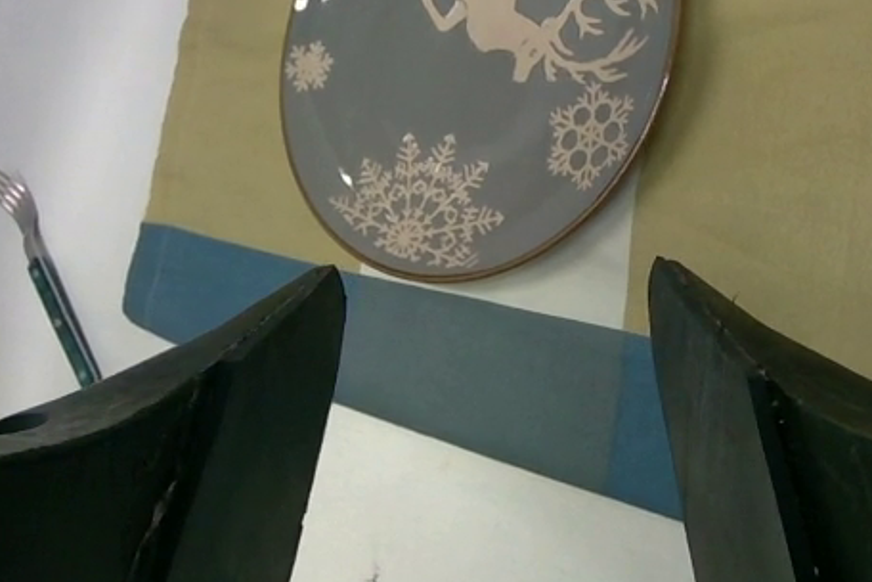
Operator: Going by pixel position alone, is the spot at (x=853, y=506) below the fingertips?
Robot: Yes.
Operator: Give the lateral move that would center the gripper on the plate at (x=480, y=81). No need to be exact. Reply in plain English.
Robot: For the fingers to line up with the plate at (x=480, y=81), the hand should shift 1 cm to the left.
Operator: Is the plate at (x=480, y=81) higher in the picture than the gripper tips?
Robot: Yes.
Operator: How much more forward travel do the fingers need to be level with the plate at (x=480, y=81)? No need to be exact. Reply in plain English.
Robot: Moving straight along its axis, the tool tip reaches the level of the plate at (x=480, y=81) after 17 cm.
